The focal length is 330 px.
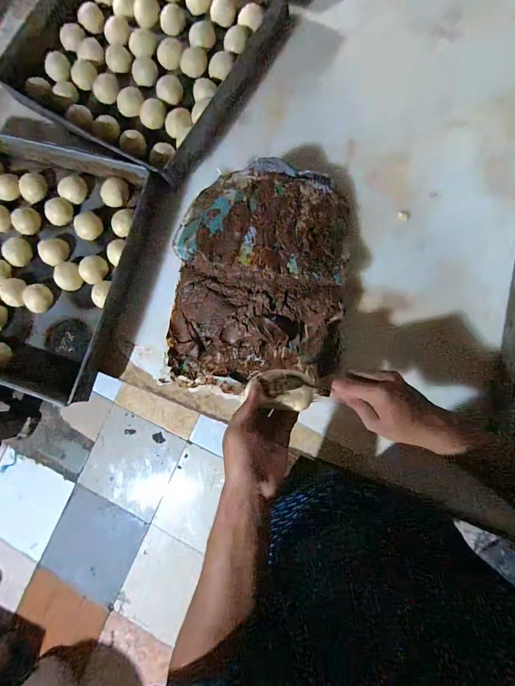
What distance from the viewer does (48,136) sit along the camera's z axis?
2.284ft

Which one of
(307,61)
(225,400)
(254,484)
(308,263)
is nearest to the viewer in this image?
(254,484)

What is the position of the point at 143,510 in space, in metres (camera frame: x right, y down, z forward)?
(-0.549, 0.804, 1.532)

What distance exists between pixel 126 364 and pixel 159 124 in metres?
0.459

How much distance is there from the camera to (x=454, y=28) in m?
0.588

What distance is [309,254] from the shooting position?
1.638ft

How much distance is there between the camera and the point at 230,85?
0.564m

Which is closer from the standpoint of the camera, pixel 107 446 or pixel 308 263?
pixel 308 263

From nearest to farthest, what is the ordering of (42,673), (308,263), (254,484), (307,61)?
(254,484), (308,263), (307,61), (42,673)

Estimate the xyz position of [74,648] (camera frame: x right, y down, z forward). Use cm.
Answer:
(-88.3, 147.6, 152.4)

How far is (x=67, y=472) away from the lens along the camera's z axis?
5.414ft

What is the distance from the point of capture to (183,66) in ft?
2.071

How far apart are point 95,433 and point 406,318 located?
1.613m

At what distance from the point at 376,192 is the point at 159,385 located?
0.507 meters

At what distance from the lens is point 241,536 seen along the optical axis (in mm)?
352

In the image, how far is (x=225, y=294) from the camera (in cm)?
52.3

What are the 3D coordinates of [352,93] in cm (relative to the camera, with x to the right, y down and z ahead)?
(17.2, -45.0, 60.1)

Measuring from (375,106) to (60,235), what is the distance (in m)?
0.619

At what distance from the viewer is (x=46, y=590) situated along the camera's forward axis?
159.1cm

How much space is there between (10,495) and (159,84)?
203.7 centimetres

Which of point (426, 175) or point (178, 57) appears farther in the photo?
point (178, 57)

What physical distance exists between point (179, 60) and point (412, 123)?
17.90 inches

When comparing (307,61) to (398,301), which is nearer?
(398,301)
